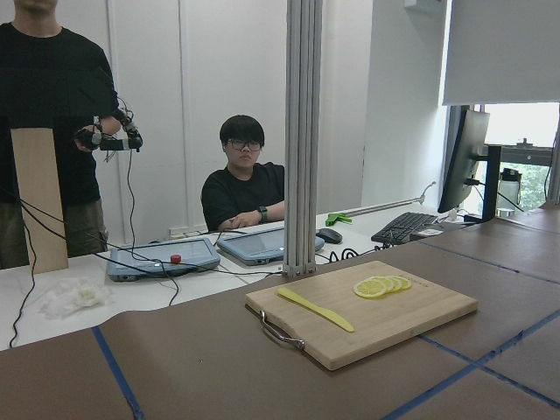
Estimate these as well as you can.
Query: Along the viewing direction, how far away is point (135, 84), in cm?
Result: 238.5 cm
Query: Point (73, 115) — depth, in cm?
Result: 109.8 cm
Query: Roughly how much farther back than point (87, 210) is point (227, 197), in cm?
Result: 30.4 cm
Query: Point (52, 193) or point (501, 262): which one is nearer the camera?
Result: Point (501, 262)
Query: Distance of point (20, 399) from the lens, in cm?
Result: 47.5 cm
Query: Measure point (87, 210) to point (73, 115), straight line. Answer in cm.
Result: 49.7 cm
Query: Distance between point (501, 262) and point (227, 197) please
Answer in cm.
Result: 115.4 cm
